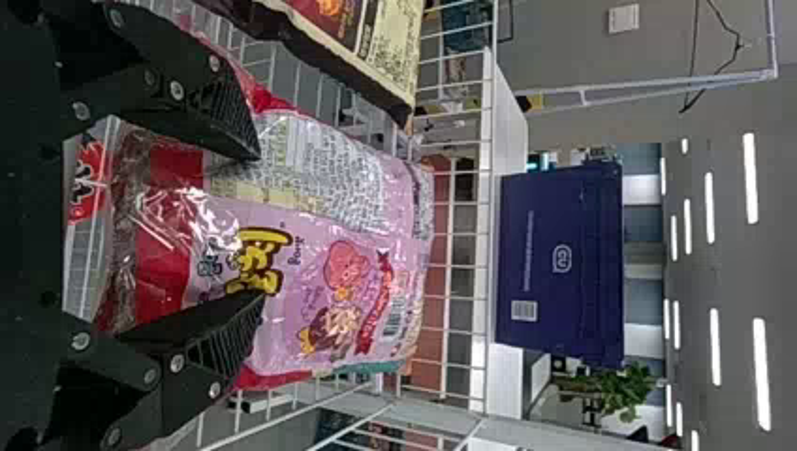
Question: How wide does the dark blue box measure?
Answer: 0.321 m

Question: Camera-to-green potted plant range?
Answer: 7.557 m

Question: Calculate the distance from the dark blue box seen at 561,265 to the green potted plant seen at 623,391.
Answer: 8.014 m

